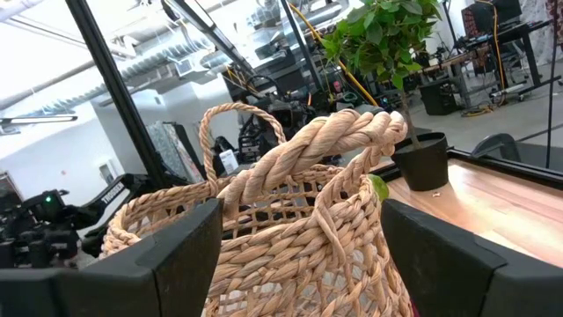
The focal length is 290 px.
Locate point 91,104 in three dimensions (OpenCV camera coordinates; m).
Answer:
(-3.000, -0.878, 4.500)

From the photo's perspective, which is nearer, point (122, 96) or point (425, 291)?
point (425, 291)

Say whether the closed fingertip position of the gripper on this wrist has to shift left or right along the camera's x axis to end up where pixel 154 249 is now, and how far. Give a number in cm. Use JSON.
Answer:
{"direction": "left", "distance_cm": 4.0}

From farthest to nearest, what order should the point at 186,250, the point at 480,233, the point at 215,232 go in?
the point at 480,233 > the point at 215,232 > the point at 186,250

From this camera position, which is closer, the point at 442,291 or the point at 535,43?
the point at 442,291

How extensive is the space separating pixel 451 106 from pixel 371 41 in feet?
15.97

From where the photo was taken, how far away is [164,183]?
743 mm

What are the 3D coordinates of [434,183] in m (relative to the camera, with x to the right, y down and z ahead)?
(0.325, 0.050, 0.600)

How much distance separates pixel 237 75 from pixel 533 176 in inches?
190.07

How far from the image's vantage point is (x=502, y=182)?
0.52m

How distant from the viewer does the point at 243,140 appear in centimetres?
58.3

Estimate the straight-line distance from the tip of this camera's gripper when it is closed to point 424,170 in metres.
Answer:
0.56

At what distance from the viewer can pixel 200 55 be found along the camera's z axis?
4.73 metres

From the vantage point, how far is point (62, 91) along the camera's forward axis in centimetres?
427.5

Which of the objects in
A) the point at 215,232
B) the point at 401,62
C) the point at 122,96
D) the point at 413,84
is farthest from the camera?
the point at 413,84

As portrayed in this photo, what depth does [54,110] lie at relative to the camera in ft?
13.90

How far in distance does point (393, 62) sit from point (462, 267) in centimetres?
56.8

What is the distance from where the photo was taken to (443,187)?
587 millimetres

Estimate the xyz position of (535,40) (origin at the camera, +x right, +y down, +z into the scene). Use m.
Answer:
(3.433, -1.594, 3.804)

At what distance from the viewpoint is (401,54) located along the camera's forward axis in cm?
54.5

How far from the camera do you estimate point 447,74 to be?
4.62 m

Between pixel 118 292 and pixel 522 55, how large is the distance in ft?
17.24

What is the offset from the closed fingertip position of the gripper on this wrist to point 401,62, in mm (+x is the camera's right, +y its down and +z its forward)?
(228, -208, 449)

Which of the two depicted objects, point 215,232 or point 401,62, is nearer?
point 215,232

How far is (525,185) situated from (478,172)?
0.11 meters

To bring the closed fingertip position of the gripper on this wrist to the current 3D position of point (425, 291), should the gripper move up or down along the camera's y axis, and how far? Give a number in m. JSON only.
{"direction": "down", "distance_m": 0.019}
